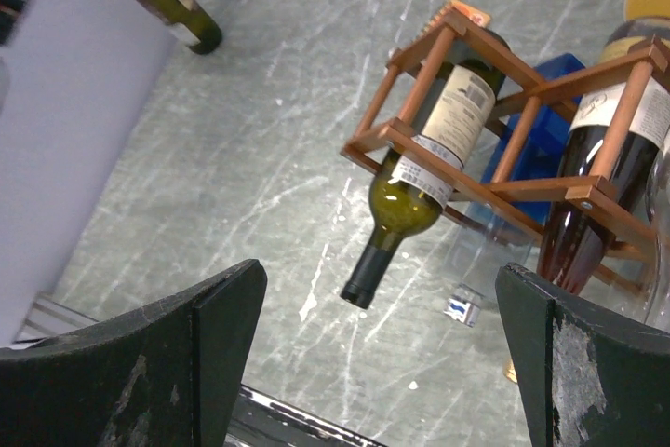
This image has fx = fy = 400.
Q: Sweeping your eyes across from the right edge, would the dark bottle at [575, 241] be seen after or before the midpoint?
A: before
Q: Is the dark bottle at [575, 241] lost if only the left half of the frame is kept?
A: yes
